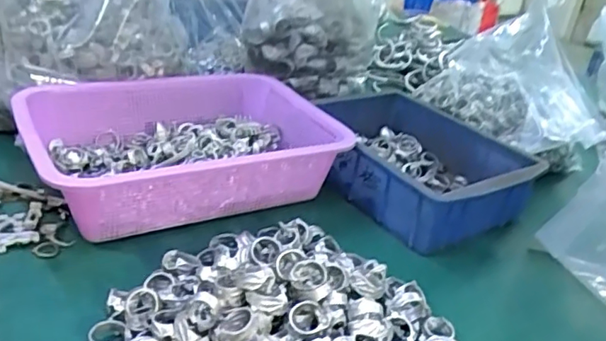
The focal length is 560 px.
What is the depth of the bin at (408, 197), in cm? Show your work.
Edge pixels: (314, 101), (526, 202)
Actual size ≈ 27.3 cm
Size in the image = √((526 - 314)² + (202 - 101)²) = 235 px
Distance = focal length · actual size / size in the image = 560 · 27.3 / 235 = 65.1 cm
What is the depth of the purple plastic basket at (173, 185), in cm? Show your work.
Edge pixels: (32, 164), (354, 142)
Actual size ≈ 34.5 cm
Size in the image = √((354 - 32)² + (164 - 142)²) = 323 px
Distance = focal length · actual size / size in the image = 560 · 34.5 / 323 = 59.8 cm
